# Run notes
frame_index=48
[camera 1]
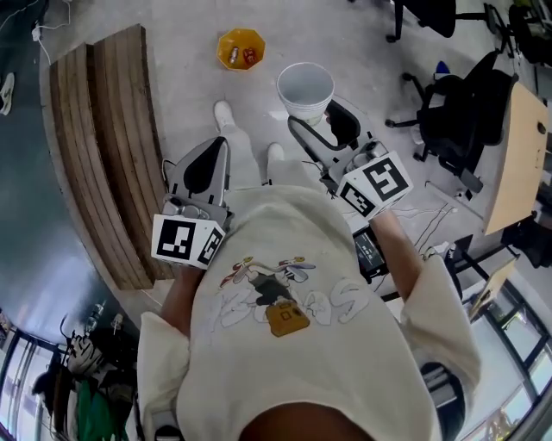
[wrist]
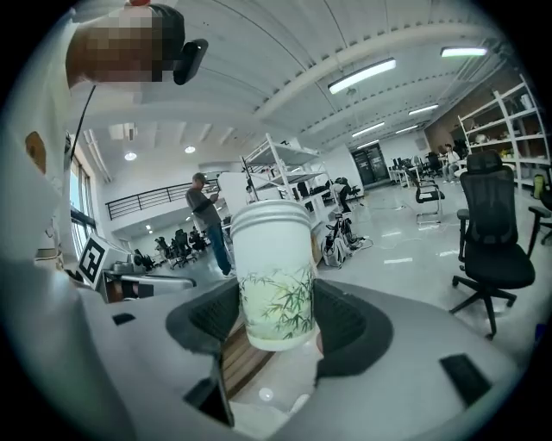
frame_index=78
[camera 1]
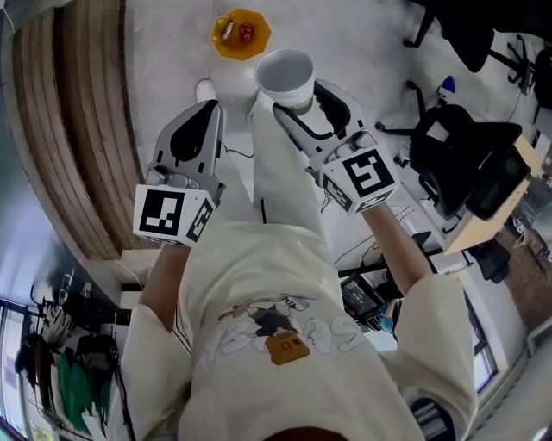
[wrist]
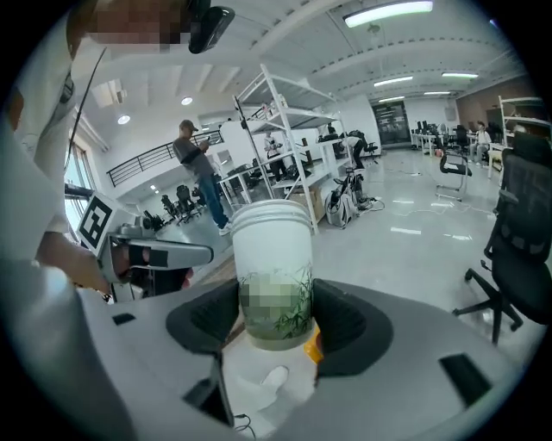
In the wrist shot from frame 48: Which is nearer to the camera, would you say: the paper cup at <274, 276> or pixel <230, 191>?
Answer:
paper cup at <274, 276>
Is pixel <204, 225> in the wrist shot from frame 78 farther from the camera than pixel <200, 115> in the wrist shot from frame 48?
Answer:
Yes.
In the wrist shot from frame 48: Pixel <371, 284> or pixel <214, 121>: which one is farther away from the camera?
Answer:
pixel <214, 121>
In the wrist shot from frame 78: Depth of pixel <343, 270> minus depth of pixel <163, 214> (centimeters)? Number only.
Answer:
-413
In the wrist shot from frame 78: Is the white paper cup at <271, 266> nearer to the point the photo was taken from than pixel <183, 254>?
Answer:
Yes.
